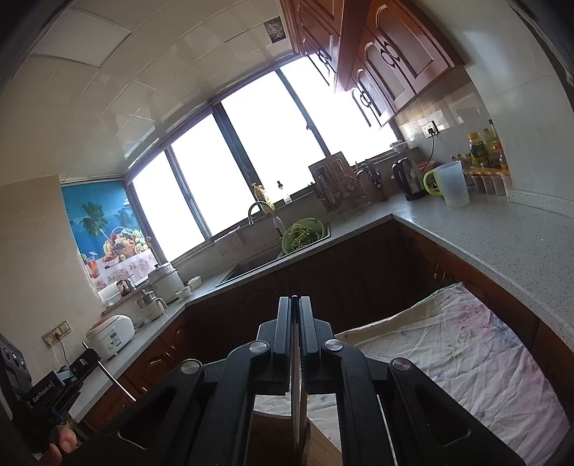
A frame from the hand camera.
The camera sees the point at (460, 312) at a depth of 31.9 cm.
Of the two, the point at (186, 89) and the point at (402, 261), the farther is the point at (186, 89).
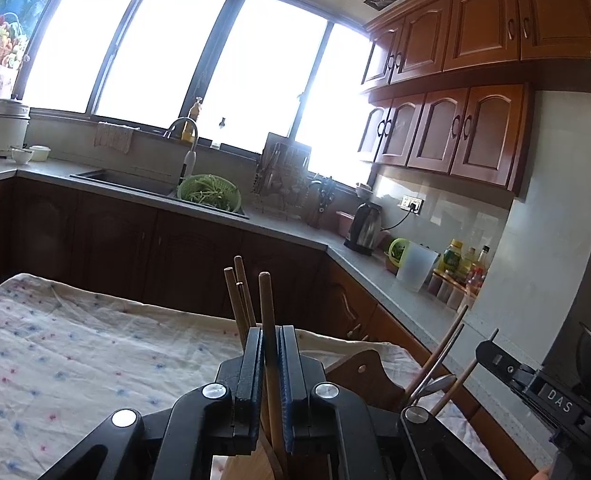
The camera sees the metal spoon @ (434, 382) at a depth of 20.3 cm.
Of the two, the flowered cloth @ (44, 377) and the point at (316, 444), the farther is the flowered cloth @ (44, 377).
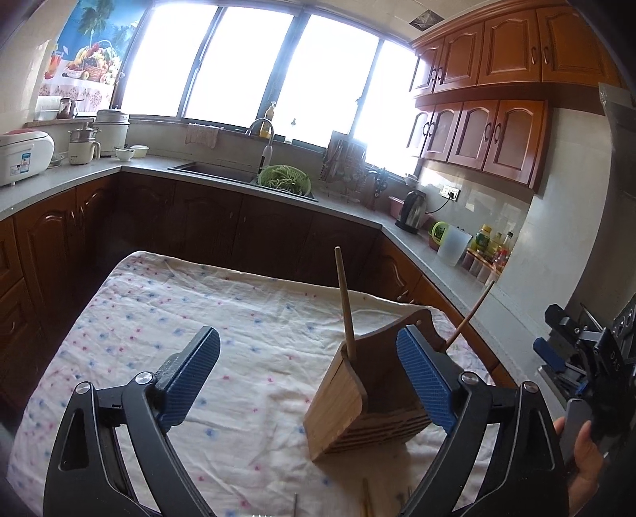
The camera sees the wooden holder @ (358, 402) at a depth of 16.2 cm.
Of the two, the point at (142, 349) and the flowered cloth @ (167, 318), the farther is the flowered cloth @ (167, 318).
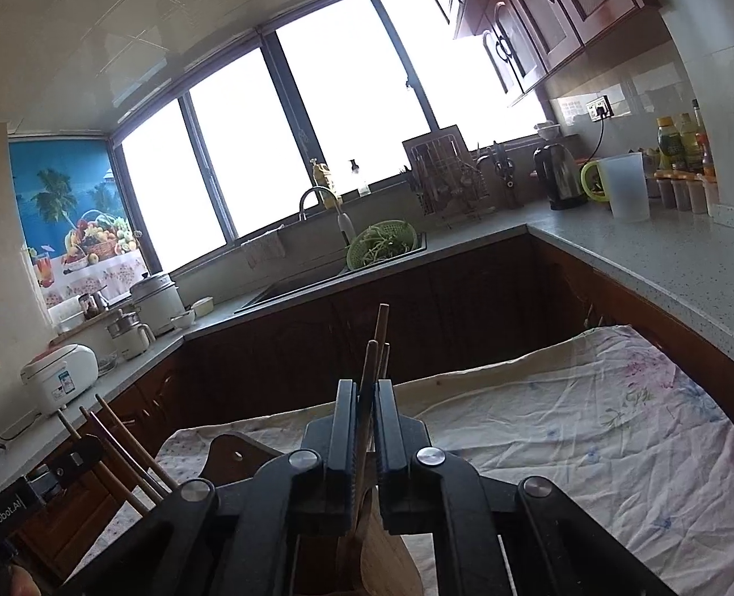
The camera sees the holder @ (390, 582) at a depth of 14.4 cm.
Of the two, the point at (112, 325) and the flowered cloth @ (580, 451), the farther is the point at (112, 325).
